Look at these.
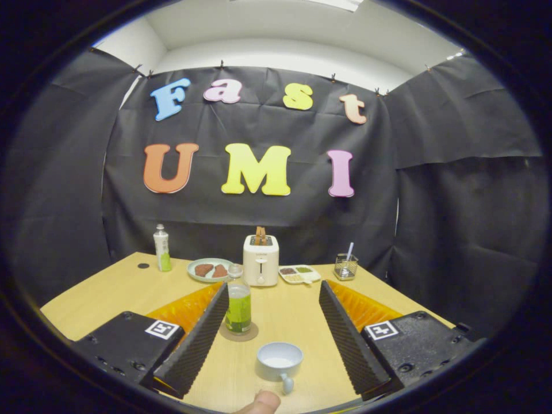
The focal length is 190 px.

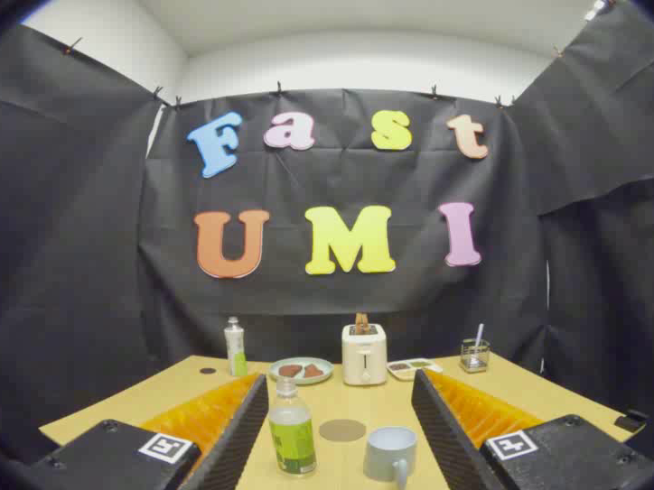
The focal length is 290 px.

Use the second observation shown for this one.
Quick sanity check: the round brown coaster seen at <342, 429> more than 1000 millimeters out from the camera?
No.
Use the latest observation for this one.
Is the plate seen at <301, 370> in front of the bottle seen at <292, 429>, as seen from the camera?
No.
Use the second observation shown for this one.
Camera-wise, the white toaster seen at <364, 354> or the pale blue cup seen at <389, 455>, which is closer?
The pale blue cup.
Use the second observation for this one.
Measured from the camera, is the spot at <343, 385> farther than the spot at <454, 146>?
No.
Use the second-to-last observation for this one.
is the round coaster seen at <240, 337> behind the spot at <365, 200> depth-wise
No.
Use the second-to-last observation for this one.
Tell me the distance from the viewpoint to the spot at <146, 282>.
~484 millimeters.
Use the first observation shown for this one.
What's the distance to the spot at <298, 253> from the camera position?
~944 millimeters.
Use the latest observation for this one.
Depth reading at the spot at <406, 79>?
~1299 millimeters.
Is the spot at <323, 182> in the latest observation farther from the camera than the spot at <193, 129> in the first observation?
Yes.
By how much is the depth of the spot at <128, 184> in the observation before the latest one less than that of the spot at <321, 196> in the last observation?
400 millimeters.
